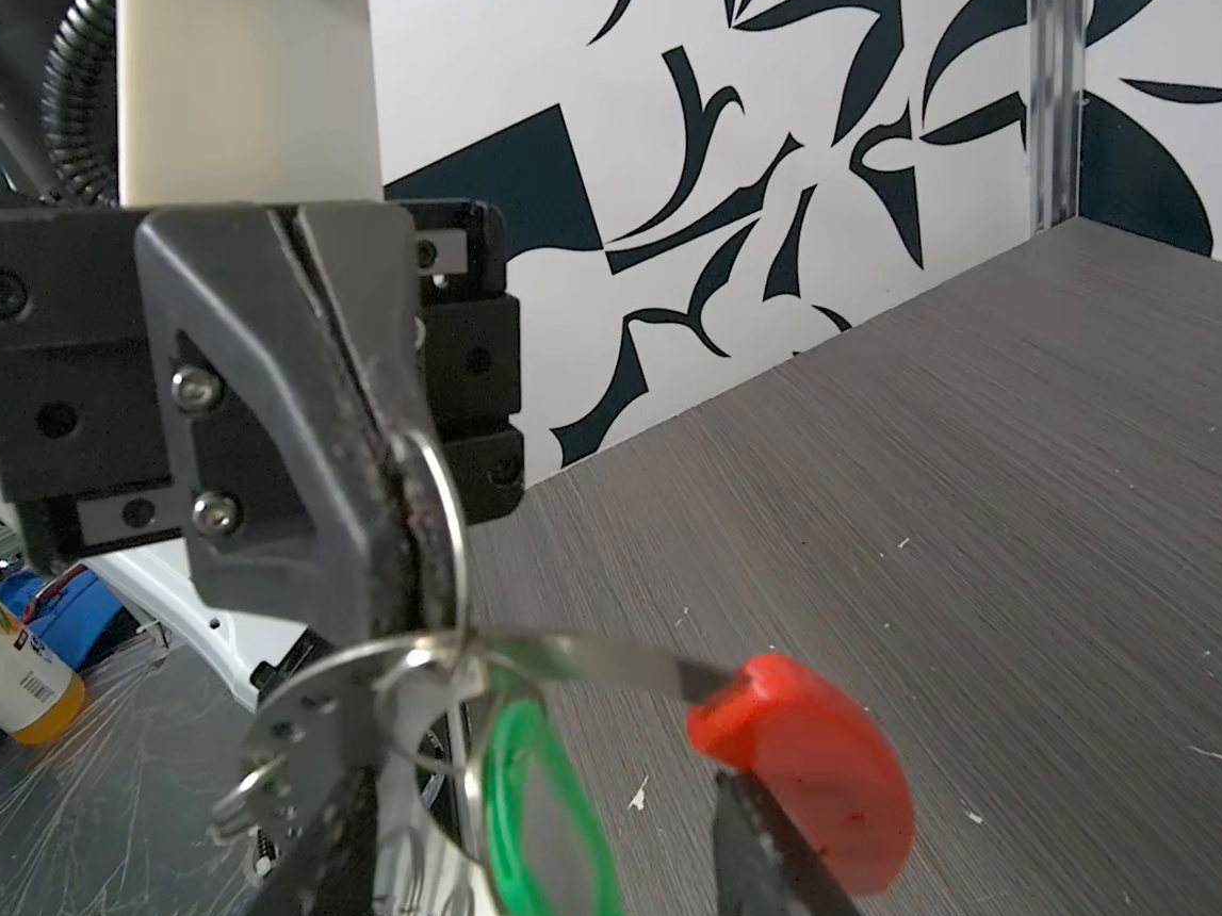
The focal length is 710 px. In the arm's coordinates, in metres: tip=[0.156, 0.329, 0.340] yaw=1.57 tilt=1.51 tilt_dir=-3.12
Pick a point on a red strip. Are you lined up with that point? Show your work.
Red strip: at (802, 770)
Spot straight below the gripper: (541, 807)
Error right in the image: about 0.033 m
Error up in the image: about 0.000 m
Image right, in the arm's axes = (cos(yaw), sin(yaw)) = (cos(1.57), sin(1.57)) = (0.001, 1.000)
Image up, in the arm's axes = (-sin(yaw), cos(yaw)) = (-1.000, 0.001)
Move = error right * image right + error up * image up = 0.033 * (0.001, 1.000) + 0.000 * (-1.000, 0.001) = (0.000, 0.033) m
Target = tip + move = (0.156, 0.329) + (0.000, 0.033) = (0.156, 0.362) m
Length of the move = sqrt(0.000^2 + 0.033^2) = 0.033 m
Lined up (within 0.02 m)? 0.033 >= 0.02, so no
